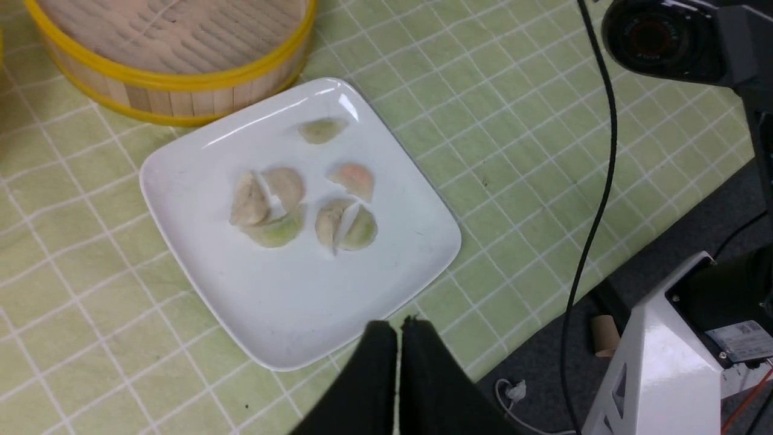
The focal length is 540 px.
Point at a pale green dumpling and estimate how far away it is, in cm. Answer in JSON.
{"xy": [363, 230], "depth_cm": 51.8}
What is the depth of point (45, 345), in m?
0.422
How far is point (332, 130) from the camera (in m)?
0.549
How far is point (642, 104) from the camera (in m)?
0.690
